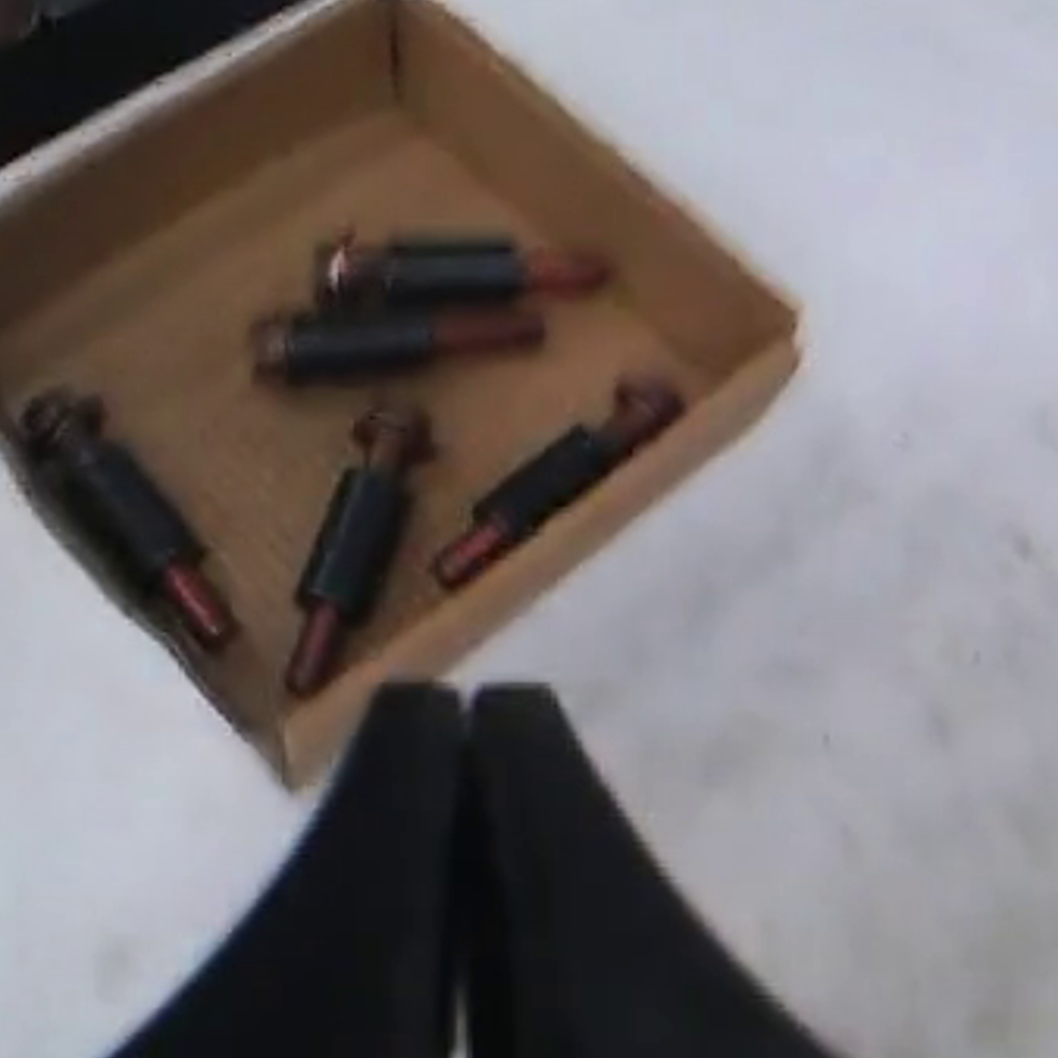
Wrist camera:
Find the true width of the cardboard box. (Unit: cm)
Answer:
Around 15.7 cm across.
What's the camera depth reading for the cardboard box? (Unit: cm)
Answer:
Approximately 39.6 cm.
